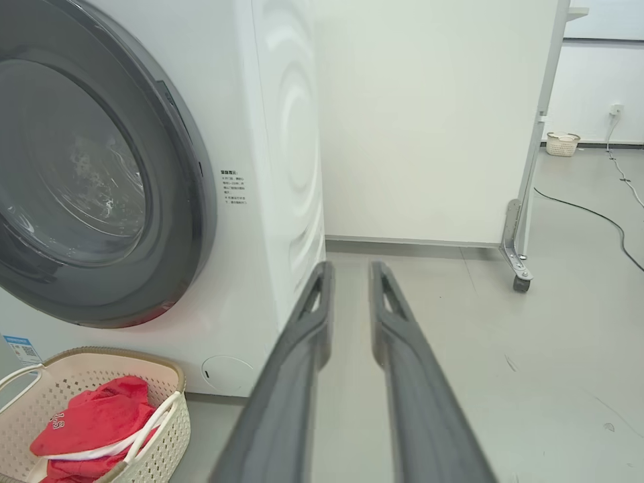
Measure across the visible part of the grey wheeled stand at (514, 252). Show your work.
Real span ≈ 25.7 cm
Opposite edges: (507, 207), (521, 292)
Apparent span = √((521 - 507)² + (292 - 207)²) = 86 px
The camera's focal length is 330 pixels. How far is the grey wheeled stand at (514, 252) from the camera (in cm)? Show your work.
Distance from the camera = focal length · real span / apparent span = 330 · 25.7 / 86 = 98.6 cm
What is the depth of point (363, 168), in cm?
100.8
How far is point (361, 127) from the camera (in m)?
0.954
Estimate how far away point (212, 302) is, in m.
0.528
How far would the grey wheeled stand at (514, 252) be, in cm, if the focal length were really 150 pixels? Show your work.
Distance from the camera = focal length · real span / apparent span = 150 · 25.7 / 86 = 44.8 cm
